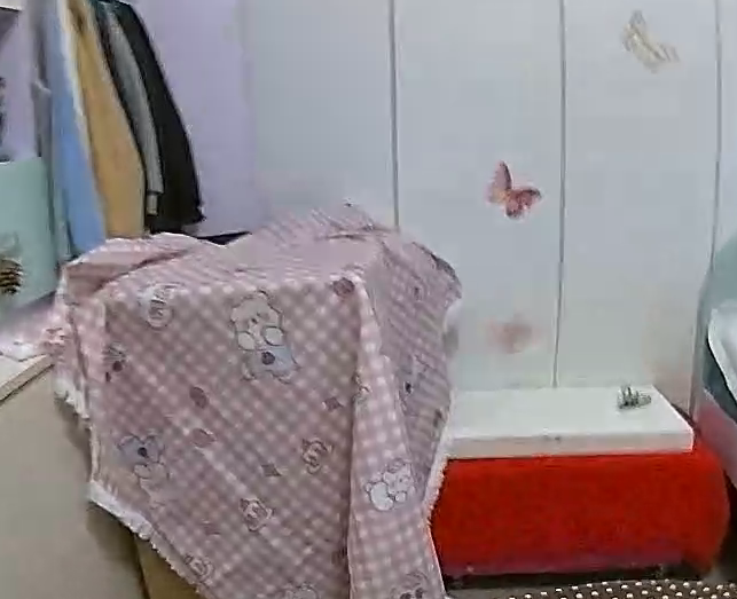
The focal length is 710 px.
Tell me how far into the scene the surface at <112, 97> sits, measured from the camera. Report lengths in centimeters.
122.5 centimeters
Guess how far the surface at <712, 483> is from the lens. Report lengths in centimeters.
140.0 centimeters
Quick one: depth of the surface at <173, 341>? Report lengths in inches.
40.2 inches
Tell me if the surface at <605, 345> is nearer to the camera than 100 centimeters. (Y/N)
N
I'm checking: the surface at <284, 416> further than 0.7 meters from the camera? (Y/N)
Y
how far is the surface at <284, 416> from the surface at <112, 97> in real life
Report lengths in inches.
27.1 inches
